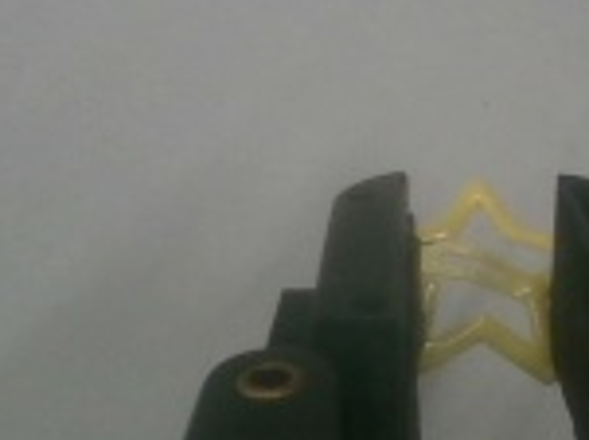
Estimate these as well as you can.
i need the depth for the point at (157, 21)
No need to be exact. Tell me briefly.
Close to 17 cm.

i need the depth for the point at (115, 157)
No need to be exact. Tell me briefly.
Close to 16 cm.

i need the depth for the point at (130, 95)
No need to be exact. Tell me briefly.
Close to 16 cm.

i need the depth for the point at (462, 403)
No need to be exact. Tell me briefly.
Close to 14 cm.

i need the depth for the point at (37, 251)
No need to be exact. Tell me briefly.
Close to 15 cm.

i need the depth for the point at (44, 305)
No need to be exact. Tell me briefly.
Close to 14 cm.

